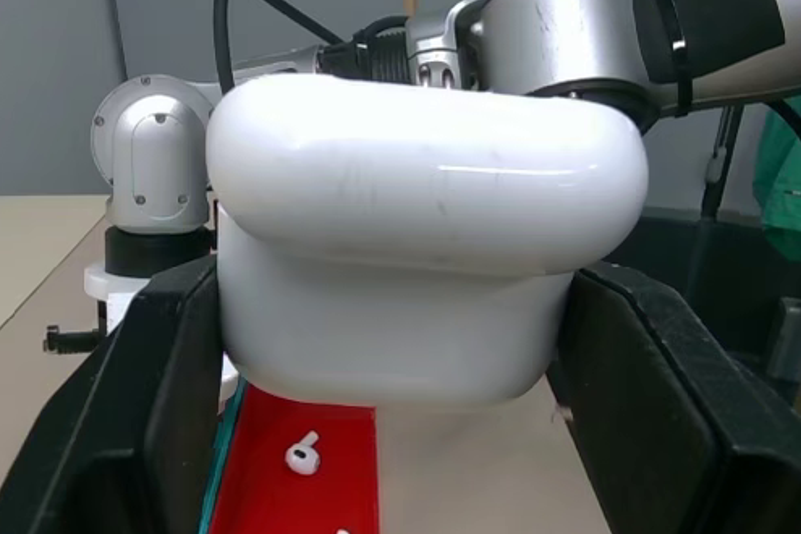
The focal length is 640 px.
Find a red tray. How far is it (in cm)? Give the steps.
Location: (269, 507)
Opposite edges: (218, 492), (376, 499)
Size in the image = √((376 − 218)² + (499 − 492)²) = 158 px
Physical size ≈ 7.5 cm
Depth = focal length × physical size / size in the image = 640 × 7.5 / 158 = 30.4 cm
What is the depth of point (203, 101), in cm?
30.8
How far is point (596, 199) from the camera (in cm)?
7.1
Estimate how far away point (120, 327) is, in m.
0.075
